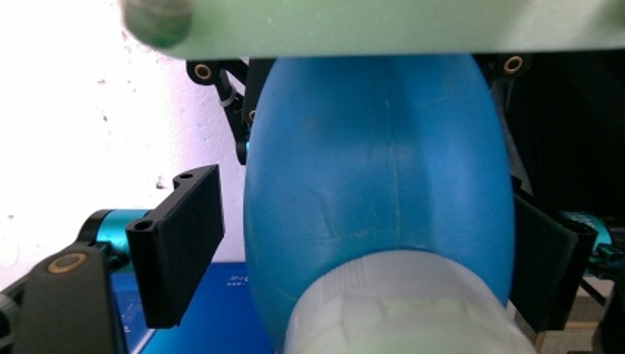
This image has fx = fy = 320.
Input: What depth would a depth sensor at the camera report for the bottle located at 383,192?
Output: 6.0 centimeters
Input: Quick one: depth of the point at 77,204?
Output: 31.2 centimeters
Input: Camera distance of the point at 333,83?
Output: 6.4 centimeters
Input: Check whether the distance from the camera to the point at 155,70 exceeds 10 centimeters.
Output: Yes
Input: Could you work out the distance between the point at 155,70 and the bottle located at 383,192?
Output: 27.5 centimeters
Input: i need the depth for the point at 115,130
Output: 28.9 centimeters
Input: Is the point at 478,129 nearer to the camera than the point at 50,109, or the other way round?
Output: The point at 478,129
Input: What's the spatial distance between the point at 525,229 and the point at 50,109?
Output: 35.8 centimeters
